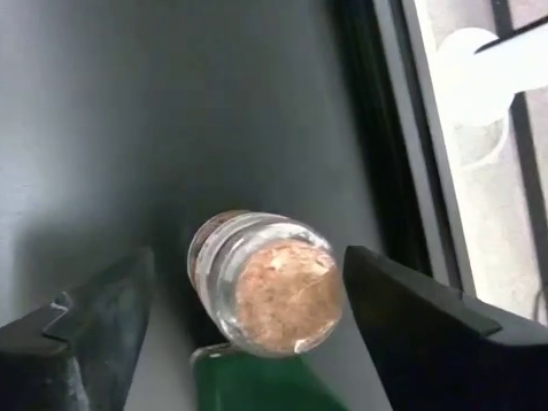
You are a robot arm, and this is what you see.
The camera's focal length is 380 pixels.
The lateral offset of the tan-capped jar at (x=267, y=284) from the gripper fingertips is 0.002m to the right.
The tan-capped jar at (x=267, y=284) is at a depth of 0.100m.
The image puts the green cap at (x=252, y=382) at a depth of 0.128m.
